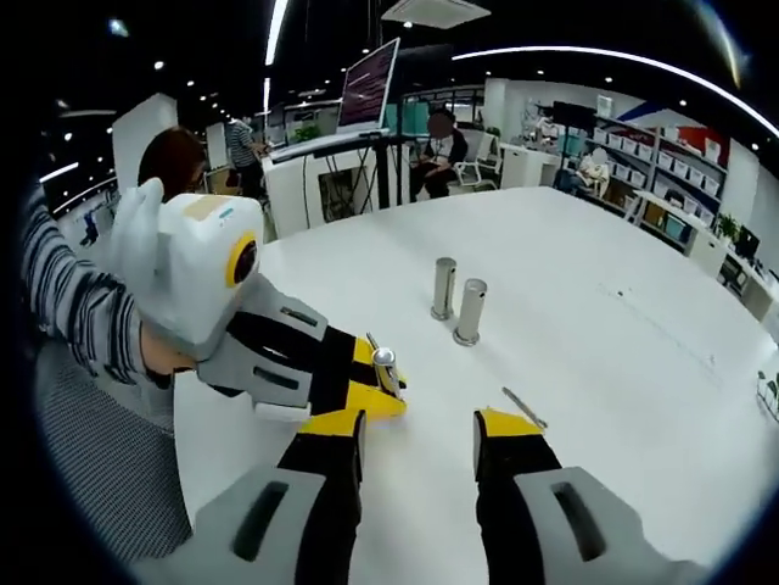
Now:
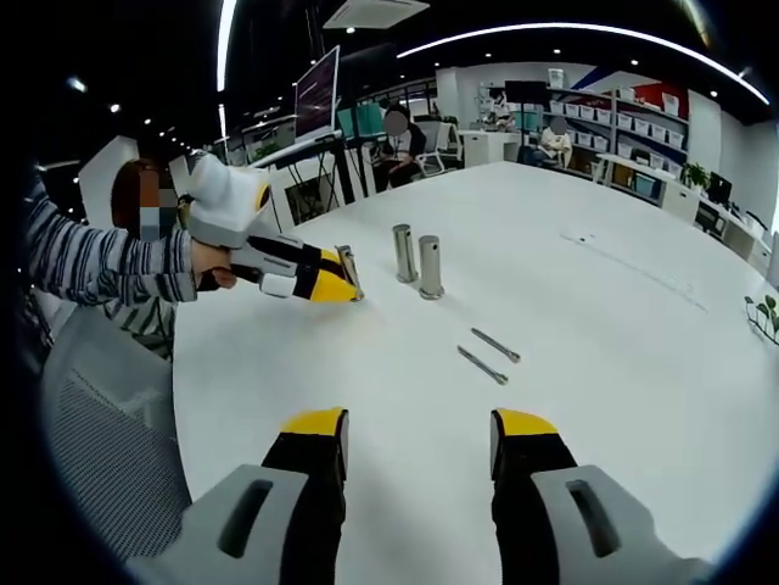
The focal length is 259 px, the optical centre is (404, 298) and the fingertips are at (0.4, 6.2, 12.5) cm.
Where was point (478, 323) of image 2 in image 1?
[510, 381]
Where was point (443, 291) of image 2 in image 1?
[478, 338]
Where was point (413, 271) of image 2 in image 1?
[448, 308]
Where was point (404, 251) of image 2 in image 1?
[444, 287]
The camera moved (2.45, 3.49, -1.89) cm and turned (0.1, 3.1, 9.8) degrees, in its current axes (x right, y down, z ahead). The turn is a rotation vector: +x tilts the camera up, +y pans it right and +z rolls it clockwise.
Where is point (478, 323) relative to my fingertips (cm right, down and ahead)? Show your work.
Match in image 1: (510, 381)
Lens distortion: too large to triangulate
Estimated depth ≈ 23.6 cm
Right of the camera ≈ 7.0 cm
Down from the camera ≈ 2.4 cm
Offset = (right, down, depth) - fingertips = (7.0, 2.4, 23.6) - (0.4, 6.2, 12.5) = (6.6, -3.8, 11.1) cm
Is that point where the fingertips would close? no
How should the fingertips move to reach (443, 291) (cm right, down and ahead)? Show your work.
Match in image 1: (478, 338)
Lens distortion: small
Without the rotation = (478, 338) rotated by (-0.1, -3.1, -9.8) degrees = (469, 326)
Disparity in y = 326 - 291 = 35 px
Pixels from centre = 326 - 298 = 28 px
Depth = (focal length × move down - pixels from centre × move ahead) / disparity = (259 × 3.49 - 28 × (-1.89)) / 35 = (903.91 - (-52.92)) / 35 = 956.83 / 35 = 27.3 cm
Right of the camera = (x - centre x) × depth / focal length = (443 - 404) × 27.3 / 259 = 4.1 cm
Down from the camera = (y - centre y) × depth / focal length = (291 - 298) × 27.3 / 259 = -0.7 cm
Offset = (right, down, depth) - fingertips = (4.1, -0.7, 27.3) - (0.4, 6.2, 12.5) = (3.7, -6.9, 14.8) cm
Is that point where the fingertips would close? no
